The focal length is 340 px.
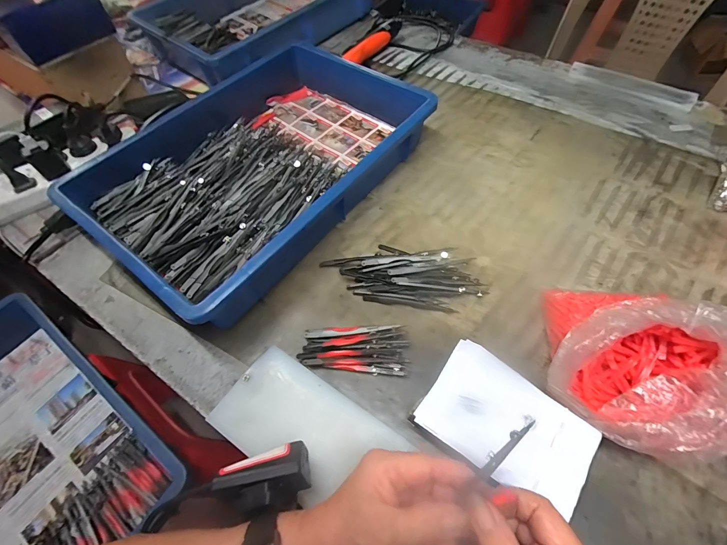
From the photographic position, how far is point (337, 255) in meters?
0.429

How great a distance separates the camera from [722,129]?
1.753ft

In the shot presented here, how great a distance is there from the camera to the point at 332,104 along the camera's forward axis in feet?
1.928

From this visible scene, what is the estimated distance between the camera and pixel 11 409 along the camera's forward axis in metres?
0.505

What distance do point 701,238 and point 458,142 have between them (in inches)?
13.35

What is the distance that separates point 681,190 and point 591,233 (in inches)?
6.58

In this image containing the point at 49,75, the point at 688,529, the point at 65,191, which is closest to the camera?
the point at 688,529

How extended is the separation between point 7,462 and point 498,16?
217.9 cm

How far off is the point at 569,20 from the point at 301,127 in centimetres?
70.4

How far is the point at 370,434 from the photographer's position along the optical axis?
0.321 metres

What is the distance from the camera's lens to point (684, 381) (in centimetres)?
29.6

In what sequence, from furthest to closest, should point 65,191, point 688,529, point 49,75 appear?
point 49,75
point 65,191
point 688,529

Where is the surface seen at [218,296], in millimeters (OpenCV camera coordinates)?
(-137, 23, 323)

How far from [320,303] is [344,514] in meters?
0.218

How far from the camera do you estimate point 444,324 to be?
0.382 metres

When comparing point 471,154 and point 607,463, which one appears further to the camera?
point 471,154

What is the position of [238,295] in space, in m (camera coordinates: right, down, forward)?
(-0.124, 0.022, 0.337)

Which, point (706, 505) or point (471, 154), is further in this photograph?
point (471, 154)

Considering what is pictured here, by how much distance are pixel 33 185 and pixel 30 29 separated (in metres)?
0.238

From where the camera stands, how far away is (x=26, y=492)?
446 millimetres

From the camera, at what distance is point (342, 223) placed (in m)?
0.453

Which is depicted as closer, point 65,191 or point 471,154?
point 65,191

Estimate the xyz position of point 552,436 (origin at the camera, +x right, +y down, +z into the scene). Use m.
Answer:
(0.158, 0.137, 0.285)
